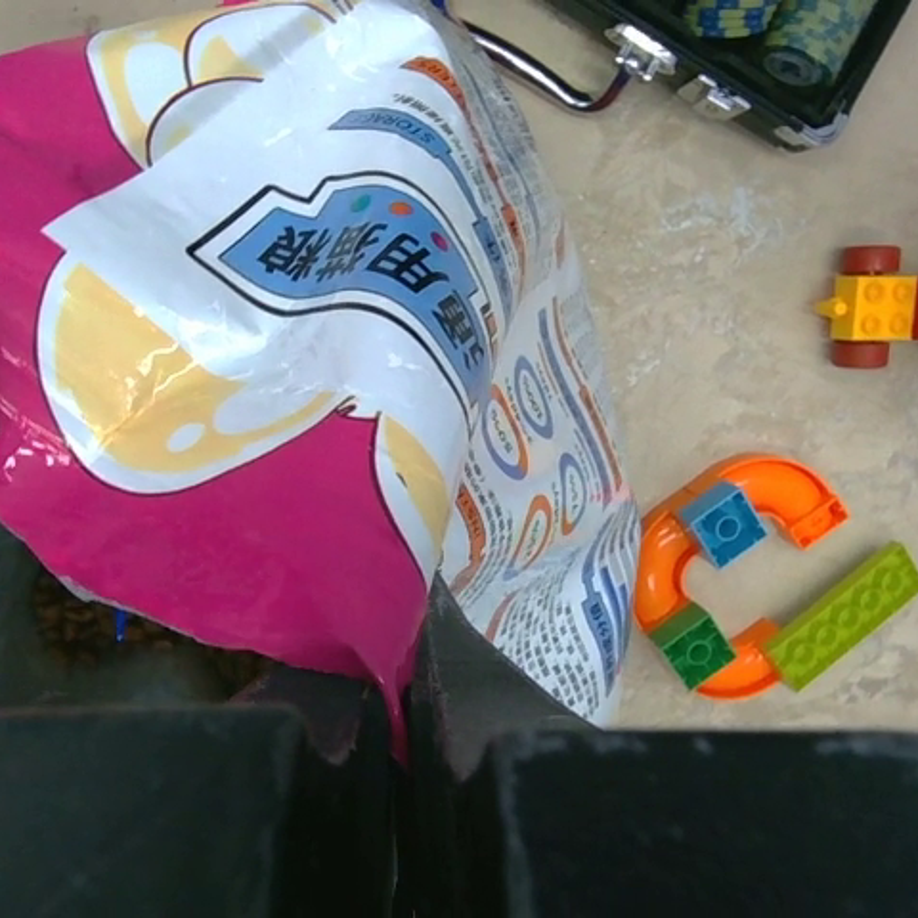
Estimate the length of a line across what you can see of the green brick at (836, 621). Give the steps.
Real size ≈ 9.5 cm
Endpoints: (779, 668), (911, 562)
Apparent size = √((911 - 779)² + (668 - 562)²) = 169 px
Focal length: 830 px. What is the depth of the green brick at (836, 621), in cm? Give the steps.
Distance = focal length · real size / apparent size = 830 · 9.5 / 169 = 46.7 cm
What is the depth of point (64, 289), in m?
0.108
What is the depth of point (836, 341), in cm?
43.7
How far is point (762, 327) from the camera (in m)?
0.438
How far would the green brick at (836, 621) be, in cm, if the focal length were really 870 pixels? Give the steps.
Distance = focal length · real size / apparent size = 870 · 9.5 / 169 = 48.9 cm
